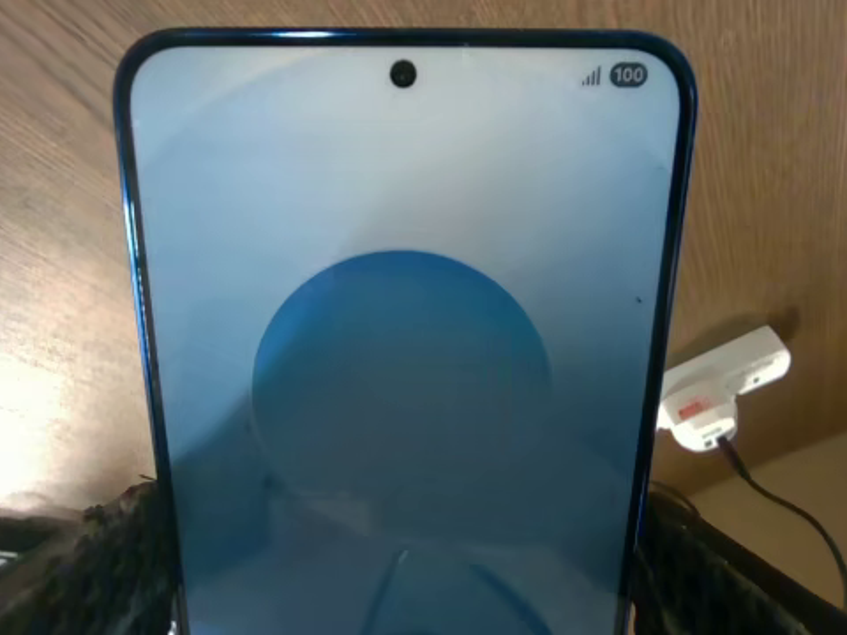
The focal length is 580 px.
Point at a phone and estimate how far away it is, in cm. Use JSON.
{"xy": [403, 187], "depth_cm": 7.7}
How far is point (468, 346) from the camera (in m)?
0.082
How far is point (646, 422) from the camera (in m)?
0.085
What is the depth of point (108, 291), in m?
0.270
